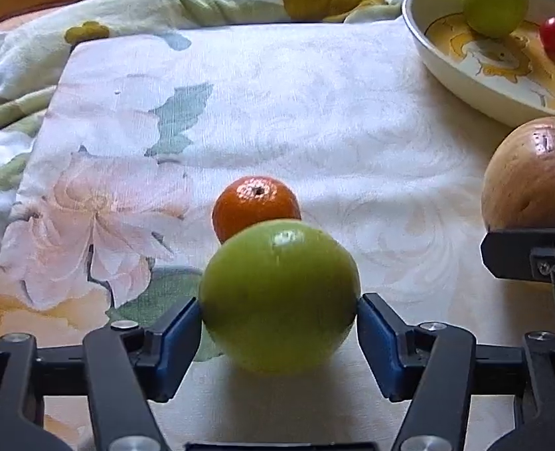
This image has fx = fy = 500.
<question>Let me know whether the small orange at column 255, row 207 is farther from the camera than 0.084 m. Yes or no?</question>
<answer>yes</answer>
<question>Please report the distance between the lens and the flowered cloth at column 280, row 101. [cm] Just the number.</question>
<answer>28.2</answer>
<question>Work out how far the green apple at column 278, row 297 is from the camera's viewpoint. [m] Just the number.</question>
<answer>0.132</answer>
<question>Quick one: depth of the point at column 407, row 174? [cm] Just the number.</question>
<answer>24.4</answer>
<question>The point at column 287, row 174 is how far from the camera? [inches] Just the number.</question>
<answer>9.6</answer>
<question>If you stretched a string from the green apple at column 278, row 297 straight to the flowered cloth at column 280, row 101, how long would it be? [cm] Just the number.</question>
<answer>17.5</answer>
